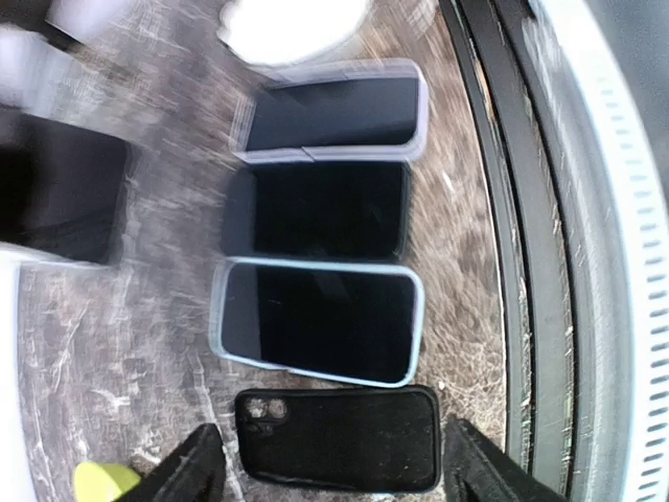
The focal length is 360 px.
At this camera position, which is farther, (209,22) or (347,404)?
(209,22)

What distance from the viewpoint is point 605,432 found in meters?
0.157

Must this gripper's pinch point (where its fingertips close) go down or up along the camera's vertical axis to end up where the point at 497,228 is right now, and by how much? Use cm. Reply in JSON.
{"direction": "up", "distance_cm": 6.9}

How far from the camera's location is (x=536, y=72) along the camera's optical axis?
8.21 inches

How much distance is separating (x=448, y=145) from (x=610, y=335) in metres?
0.166

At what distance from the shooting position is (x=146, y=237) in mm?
331

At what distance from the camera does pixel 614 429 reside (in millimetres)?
155

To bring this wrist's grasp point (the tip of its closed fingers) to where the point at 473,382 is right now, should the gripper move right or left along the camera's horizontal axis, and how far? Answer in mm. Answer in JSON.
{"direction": "right", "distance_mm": 90}

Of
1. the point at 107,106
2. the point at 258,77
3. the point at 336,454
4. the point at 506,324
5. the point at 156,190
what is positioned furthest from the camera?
the point at 107,106

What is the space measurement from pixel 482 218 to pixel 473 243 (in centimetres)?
1.8

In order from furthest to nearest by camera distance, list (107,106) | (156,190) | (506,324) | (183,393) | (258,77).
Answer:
(107,106) > (156,190) > (258,77) > (183,393) > (506,324)

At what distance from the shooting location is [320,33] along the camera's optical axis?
0.258m

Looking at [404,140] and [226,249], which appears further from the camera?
[226,249]

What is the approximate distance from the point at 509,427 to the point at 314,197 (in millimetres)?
207

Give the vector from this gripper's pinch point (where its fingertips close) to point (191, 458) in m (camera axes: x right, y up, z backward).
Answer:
(-0.035, 0.005, 0.020)

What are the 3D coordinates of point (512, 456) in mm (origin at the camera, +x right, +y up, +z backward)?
(119, -130, -182)

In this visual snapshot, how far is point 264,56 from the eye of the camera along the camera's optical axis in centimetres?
25.7

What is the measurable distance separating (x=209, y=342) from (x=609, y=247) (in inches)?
11.97

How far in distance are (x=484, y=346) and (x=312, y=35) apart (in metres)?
0.267

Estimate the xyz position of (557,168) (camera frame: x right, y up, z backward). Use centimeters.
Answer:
(15.2, 5.5, -19.8)

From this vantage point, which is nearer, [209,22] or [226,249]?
[226,249]

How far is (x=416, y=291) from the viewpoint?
22.1 centimetres

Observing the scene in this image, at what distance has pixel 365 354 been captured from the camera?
222 millimetres

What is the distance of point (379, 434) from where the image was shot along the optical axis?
21.4 centimetres

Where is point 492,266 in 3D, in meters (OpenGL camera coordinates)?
(0.105, -0.009, -0.209)

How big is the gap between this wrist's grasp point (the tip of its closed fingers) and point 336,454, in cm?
15.6

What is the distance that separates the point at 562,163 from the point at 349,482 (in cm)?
26.1
